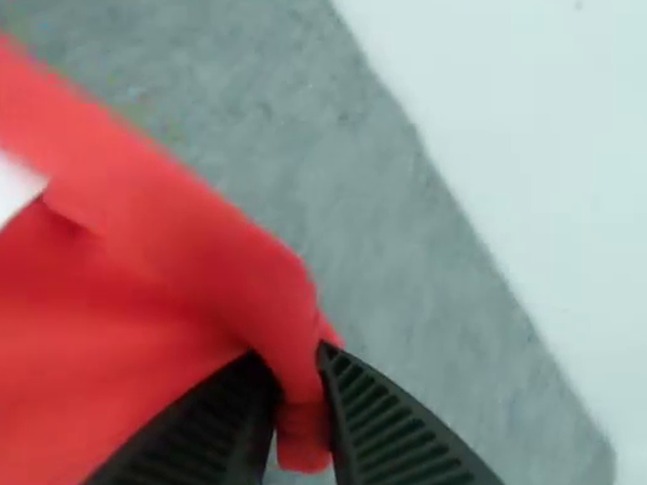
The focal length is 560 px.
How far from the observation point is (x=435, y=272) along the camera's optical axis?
1.317 feet

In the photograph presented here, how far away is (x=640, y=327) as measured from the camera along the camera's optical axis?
1.404 feet

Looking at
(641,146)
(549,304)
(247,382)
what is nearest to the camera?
(247,382)

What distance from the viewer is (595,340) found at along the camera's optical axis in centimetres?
46.5

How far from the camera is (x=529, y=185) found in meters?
0.386

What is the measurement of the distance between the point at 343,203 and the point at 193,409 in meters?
0.251

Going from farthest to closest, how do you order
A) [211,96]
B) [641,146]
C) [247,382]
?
[641,146], [211,96], [247,382]

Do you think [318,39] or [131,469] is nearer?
[131,469]

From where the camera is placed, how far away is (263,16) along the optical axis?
315 mm

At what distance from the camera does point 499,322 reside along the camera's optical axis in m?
0.451

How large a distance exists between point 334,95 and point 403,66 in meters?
0.059

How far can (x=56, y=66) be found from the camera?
0.241 m

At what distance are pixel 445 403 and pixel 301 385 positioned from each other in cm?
30.2

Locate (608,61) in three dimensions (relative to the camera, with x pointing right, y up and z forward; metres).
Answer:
(0.154, 0.097, 0.300)

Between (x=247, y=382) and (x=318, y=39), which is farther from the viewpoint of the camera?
(x=318, y=39)

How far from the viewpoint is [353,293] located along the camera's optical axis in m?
0.345

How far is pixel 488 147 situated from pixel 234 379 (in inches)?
12.29

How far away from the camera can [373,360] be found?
0.352m

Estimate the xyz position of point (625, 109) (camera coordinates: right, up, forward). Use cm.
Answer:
(17.0, 7.5, 31.3)

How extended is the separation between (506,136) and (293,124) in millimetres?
145

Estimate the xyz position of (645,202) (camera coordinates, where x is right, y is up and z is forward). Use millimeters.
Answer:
(202, 25, 349)

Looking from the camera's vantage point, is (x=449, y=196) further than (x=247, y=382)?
Yes

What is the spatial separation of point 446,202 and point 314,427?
31.7 centimetres
